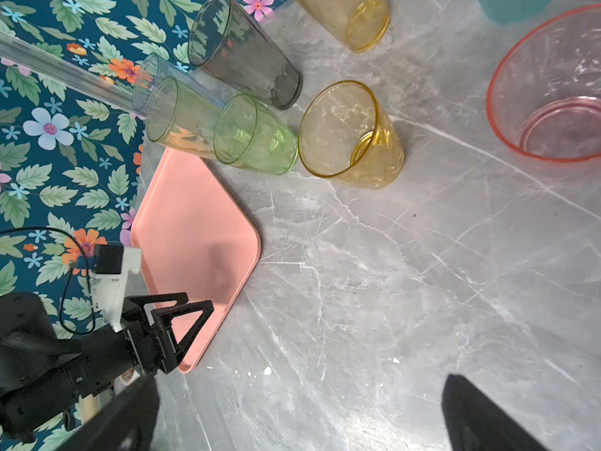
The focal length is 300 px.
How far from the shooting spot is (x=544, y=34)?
0.580 ft

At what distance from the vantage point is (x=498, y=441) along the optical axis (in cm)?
7.0

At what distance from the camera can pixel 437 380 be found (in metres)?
0.264

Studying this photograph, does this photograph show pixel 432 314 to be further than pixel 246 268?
No

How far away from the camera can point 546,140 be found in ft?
0.784

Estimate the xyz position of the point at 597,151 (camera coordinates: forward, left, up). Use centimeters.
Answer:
(21.9, -21.9, 5.1)

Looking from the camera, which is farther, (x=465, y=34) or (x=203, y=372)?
(x=203, y=372)

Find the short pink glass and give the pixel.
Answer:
[587, 81]

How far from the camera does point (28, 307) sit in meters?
0.265

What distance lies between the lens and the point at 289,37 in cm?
46.1

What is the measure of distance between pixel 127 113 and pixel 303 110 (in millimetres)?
641

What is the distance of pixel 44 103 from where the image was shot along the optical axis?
2.196 feet

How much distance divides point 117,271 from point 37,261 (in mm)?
482

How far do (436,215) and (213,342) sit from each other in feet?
1.214

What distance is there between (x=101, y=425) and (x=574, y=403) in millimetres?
286

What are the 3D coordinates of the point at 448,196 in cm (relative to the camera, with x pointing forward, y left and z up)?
(27.9, -13.8, 2.6)

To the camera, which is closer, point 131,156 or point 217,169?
point 217,169

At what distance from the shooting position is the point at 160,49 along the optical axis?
2.054ft
